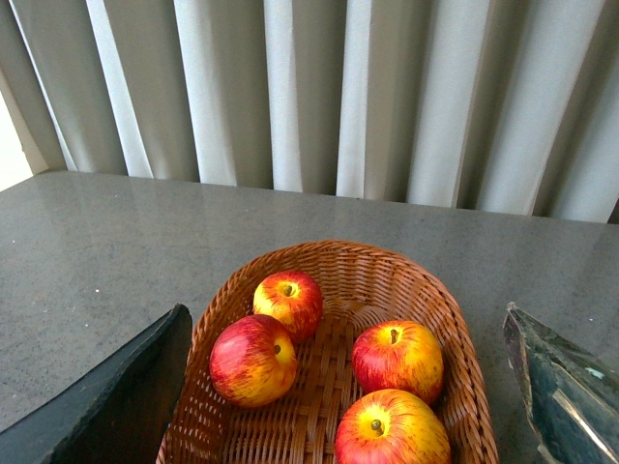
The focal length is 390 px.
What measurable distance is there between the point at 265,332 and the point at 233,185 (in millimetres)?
496

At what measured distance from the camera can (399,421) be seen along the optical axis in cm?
24.6

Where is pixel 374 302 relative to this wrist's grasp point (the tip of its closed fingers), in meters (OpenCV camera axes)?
(0.066, 0.054, 0.339)

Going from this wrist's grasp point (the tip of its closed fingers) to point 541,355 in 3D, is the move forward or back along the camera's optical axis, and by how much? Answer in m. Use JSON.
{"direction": "back", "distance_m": 0.020}

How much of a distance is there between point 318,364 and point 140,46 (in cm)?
58.3

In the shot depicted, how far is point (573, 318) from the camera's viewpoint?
447 mm

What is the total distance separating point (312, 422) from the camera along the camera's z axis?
317 millimetres

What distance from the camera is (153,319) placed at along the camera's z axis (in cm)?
44.6

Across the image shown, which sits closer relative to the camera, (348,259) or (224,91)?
(348,259)

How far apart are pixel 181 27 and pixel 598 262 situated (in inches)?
27.99

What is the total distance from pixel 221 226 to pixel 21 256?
0.290 meters

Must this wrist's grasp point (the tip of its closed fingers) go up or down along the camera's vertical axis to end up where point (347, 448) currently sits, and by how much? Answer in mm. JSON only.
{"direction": "down", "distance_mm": 116}

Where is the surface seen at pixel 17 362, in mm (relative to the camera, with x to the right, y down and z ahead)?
(-298, 130, 391)

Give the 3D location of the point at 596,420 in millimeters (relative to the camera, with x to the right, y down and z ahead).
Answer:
(52, 33, 69)

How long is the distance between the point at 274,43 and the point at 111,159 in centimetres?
44.3

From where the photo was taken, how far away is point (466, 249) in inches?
22.33

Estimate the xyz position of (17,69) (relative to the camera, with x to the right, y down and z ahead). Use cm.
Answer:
(-53.9, -31.0, 70.8)

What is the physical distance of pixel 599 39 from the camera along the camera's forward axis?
1.726 ft

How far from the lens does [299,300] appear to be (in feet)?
1.185

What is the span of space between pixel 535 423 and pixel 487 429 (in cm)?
20.0

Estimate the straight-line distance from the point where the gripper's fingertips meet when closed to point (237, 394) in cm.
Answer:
22.8

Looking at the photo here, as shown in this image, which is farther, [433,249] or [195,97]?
[195,97]

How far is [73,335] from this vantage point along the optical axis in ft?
1.387

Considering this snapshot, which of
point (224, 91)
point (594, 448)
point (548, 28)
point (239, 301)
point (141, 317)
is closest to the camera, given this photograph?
point (594, 448)

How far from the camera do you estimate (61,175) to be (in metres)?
0.821

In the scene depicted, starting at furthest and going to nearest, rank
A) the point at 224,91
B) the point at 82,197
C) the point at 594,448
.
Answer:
the point at 82,197
the point at 224,91
the point at 594,448

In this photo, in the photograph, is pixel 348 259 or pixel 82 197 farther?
pixel 82 197
